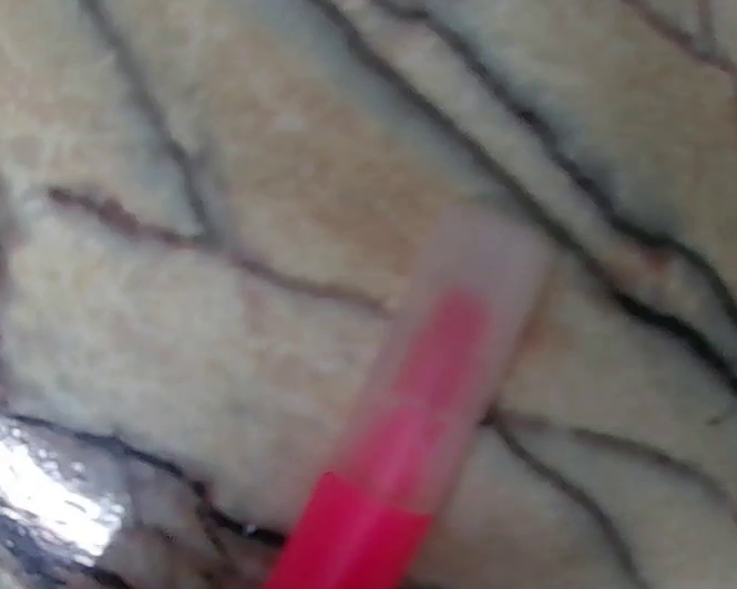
Question: Estimate the distance from the camera to the pink pen at (309, 585).
A. 0.049 meters
B. 0.149 meters
C. 0.085 meters
Answer: C

Question: What depth does the camera see pixel (130, 465) at?
A. 0.096 meters
B. 0.167 meters
Answer: A

Question: Along the viewing direction, how far away is pixel (730, 423)?
A. 0.047 meters
B. 0.100 meters
Answer: B

Question: What is the distance between the camera and pixel (641, 41)?
A. 0.142 meters
B. 0.099 meters
Answer: B

